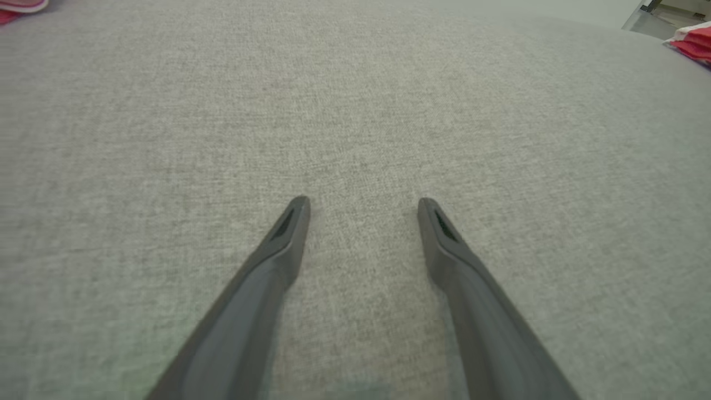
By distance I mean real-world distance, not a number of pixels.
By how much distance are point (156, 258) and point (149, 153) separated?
0.044 meters

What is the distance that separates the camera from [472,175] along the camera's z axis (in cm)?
11.5

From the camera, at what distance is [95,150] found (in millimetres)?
99

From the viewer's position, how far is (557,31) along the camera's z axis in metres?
0.242

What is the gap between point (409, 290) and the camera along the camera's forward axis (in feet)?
0.279

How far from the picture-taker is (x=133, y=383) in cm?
6.3

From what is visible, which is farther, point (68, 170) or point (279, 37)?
point (279, 37)

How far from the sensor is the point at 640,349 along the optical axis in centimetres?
8.5

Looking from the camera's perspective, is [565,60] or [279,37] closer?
[279,37]

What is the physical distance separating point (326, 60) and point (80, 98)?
0.117 meters

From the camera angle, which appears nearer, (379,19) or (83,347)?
(83,347)

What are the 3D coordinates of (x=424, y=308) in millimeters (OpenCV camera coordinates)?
(21, 36, 83)

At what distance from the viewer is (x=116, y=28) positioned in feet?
0.504

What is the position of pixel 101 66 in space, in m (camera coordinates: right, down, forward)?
(-0.125, -0.062, 0.129)

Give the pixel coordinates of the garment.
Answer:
(694, 41)

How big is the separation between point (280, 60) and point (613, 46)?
30.5cm

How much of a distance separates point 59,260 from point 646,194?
0.233m

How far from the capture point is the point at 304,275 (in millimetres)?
83
